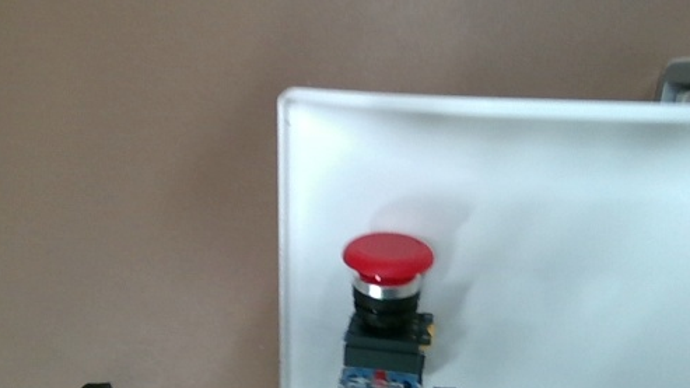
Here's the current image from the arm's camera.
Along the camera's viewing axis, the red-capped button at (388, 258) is 22.7 centimetres out.
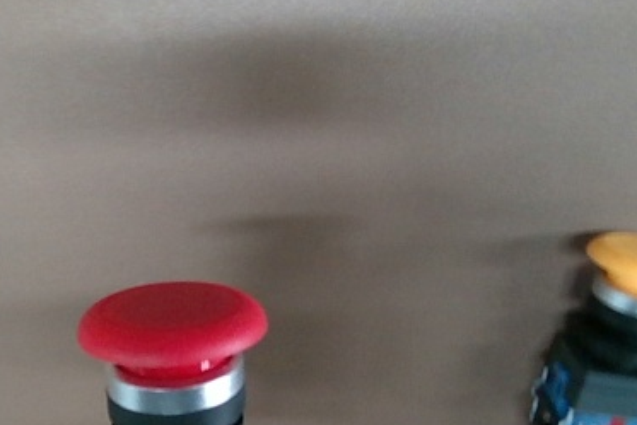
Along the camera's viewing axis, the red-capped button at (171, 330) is 13.1 centimetres out.
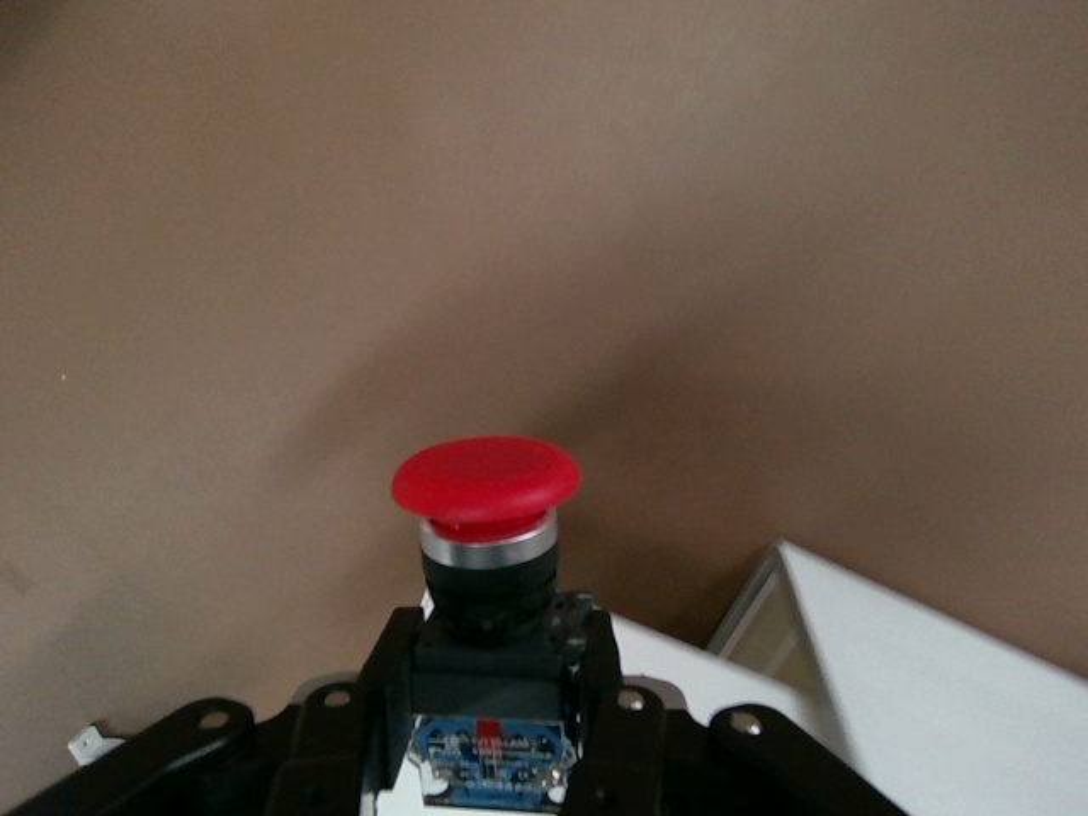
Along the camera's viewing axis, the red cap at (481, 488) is 12.9 centimetres out.
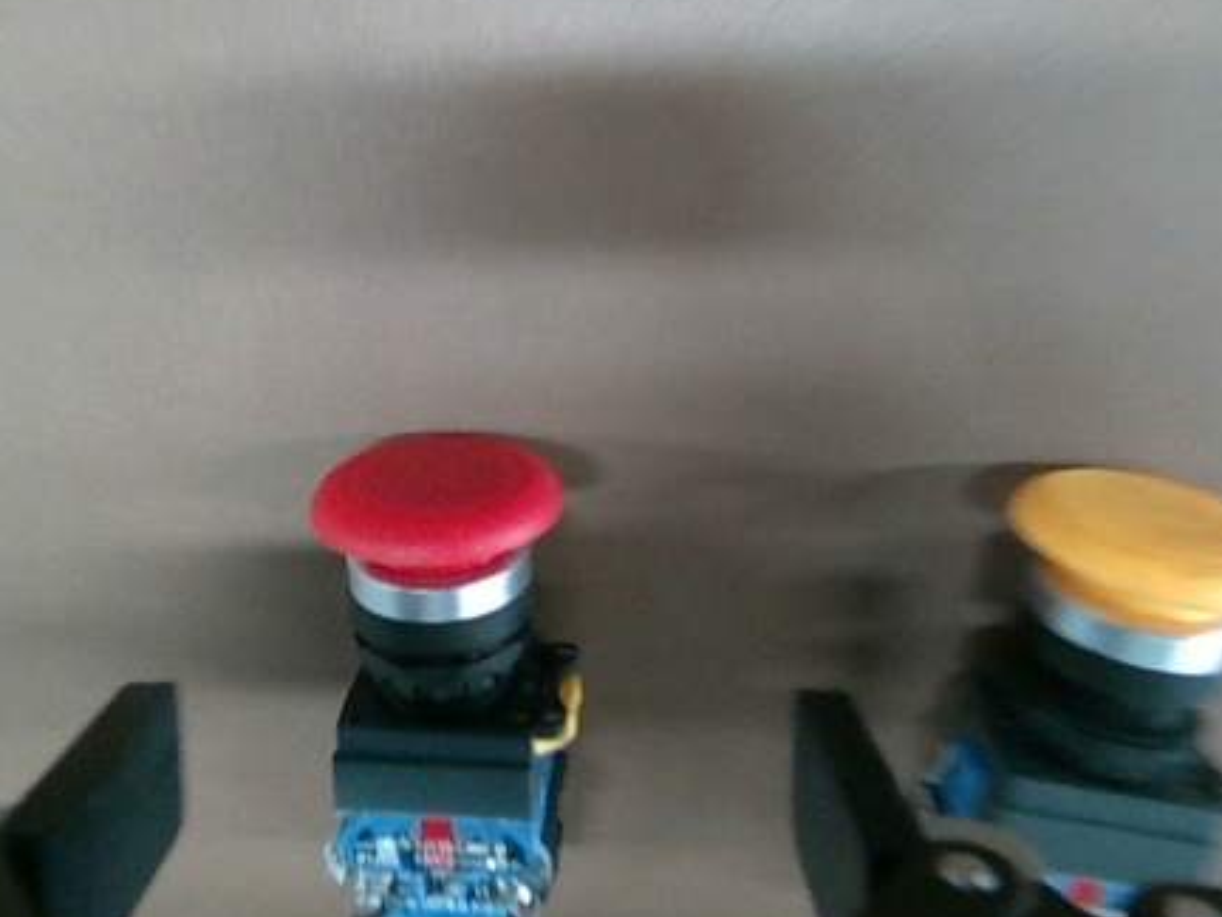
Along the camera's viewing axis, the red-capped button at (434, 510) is 16.4 centimetres out.
